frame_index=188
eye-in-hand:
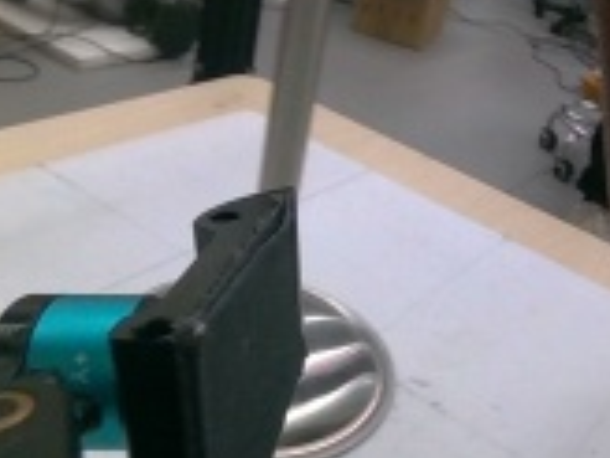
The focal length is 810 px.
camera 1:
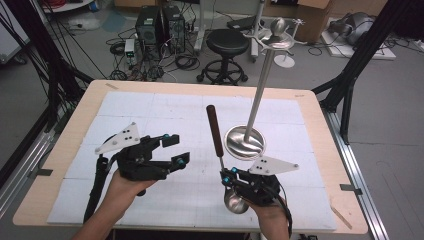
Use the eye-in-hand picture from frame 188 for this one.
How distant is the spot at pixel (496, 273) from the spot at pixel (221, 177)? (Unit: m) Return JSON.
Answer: {"estimate_m": 0.21}
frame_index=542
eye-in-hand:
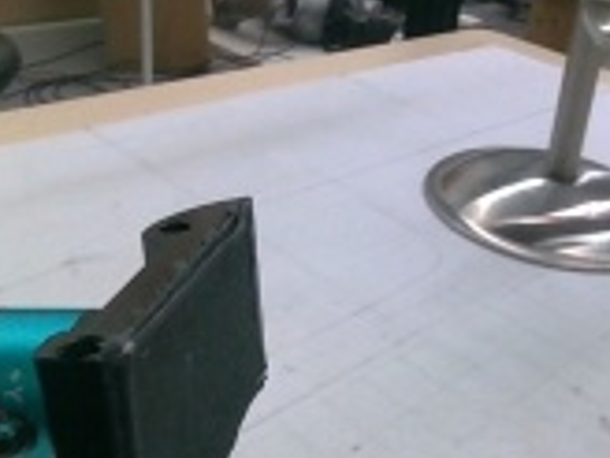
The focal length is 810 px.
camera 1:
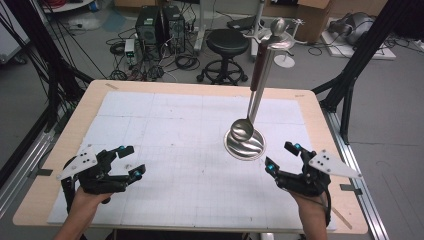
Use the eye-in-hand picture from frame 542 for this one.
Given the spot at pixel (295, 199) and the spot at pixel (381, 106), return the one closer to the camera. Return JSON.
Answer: {"estimate": "spot at pixel (295, 199)"}
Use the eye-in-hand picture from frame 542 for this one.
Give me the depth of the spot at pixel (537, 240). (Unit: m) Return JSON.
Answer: {"estimate_m": 0.40}
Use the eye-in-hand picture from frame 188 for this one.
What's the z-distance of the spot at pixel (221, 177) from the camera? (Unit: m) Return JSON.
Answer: {"estimate_m": 0.59}
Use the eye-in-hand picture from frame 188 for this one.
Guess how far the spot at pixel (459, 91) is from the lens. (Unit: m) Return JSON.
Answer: {"estimate_m": 2.79}
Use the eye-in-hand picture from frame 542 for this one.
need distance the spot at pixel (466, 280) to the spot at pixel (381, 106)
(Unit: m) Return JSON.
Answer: {"estimate_m": 0.22}
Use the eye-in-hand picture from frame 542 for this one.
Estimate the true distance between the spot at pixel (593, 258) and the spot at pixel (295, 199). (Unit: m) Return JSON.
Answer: {"estimate_m": 0.16}
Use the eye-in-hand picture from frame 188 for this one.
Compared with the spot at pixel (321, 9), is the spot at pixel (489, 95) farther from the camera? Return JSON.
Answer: {"estimate": true}
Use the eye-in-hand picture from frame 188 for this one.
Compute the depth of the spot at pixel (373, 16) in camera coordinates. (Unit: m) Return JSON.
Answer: {"estimate_m": 3.09}
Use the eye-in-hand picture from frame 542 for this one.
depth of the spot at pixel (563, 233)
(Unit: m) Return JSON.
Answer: {"estimate_m": 0.40}
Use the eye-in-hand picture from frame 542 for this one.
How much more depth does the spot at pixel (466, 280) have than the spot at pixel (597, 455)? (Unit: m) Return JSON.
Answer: {"estimate_m": 0.10}
